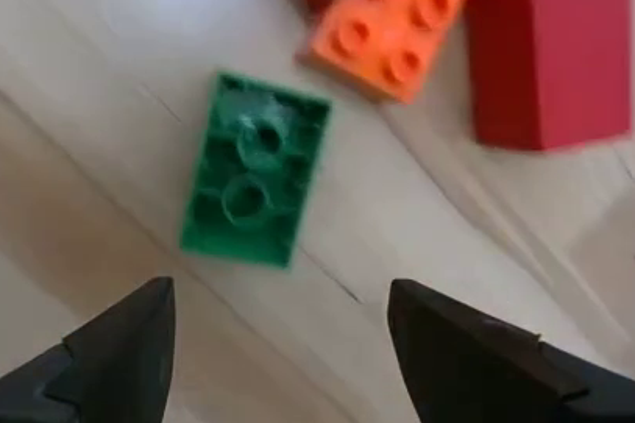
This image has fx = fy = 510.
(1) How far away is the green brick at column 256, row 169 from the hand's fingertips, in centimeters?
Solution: 4.1 cm
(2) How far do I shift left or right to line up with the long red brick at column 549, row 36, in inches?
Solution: right 2.7 in
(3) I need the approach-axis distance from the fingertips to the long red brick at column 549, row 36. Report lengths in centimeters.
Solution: 4.4 cm
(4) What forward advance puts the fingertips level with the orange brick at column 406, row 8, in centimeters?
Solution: 4.7 cm
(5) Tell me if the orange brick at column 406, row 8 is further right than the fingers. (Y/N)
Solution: Y
